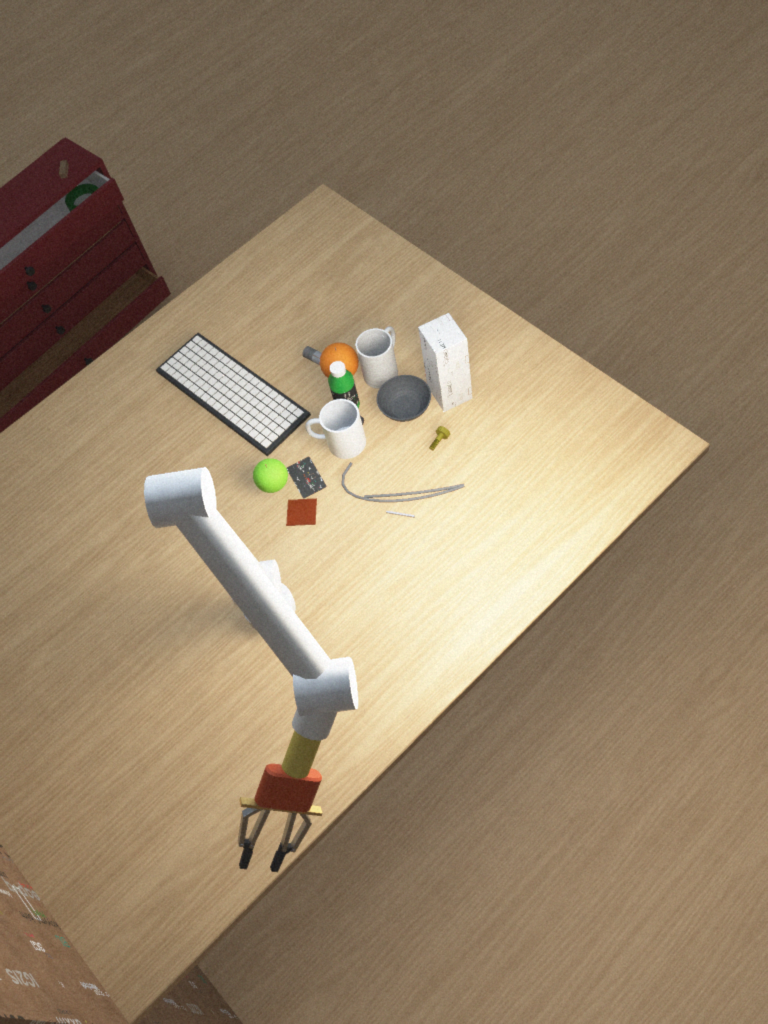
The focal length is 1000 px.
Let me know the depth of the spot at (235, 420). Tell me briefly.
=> Approximately 2.09m.
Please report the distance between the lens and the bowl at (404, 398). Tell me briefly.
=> 2.08m or so.
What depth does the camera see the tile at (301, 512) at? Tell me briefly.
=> Somewhere near 1.98m.
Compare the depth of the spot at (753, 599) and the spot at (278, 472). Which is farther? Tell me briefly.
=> The spot at (753, 599) is the farther one.
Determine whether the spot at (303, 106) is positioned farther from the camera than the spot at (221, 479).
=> yes
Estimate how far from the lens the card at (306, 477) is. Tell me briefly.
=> 2.02m from the camera.
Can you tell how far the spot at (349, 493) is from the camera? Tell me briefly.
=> Estimated at 1.98m.
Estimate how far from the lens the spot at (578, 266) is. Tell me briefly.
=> Maybe 3.24m.
